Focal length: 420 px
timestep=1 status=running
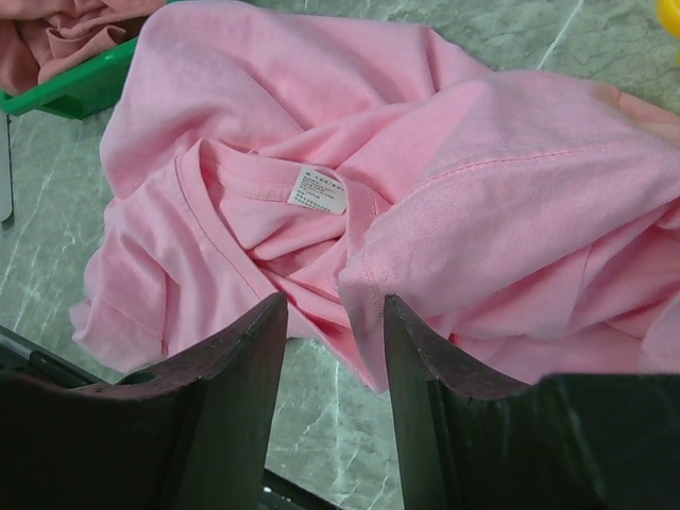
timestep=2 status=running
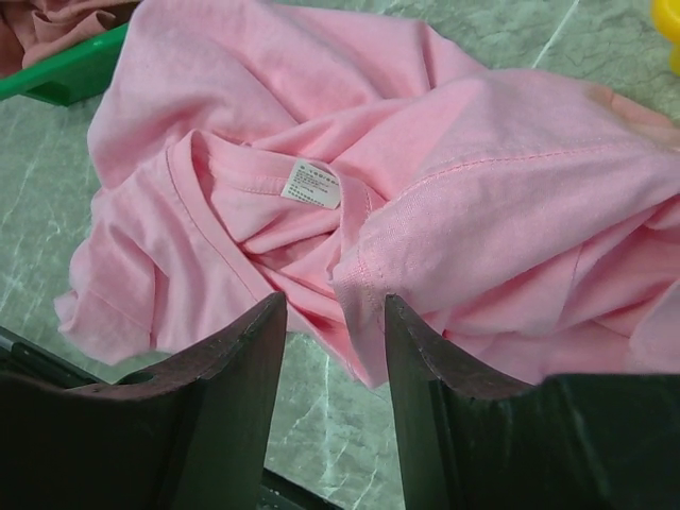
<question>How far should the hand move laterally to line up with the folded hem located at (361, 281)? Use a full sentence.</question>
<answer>For the fingers to line up with the folded hem located at (361, 281), the hand should shift 0.010 m to the right.</answer>
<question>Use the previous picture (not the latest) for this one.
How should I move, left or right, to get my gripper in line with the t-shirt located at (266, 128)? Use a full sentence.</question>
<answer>In the photo, the t-shirt located at (266, 128) is found to the left of the gripper.</answer>
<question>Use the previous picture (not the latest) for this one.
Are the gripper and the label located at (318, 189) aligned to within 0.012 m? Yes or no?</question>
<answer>no</answer>
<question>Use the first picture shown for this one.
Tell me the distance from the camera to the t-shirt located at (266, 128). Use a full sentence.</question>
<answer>From the lens, the t-shirt located at (266, 128) is about 0.249 m away.</answer>
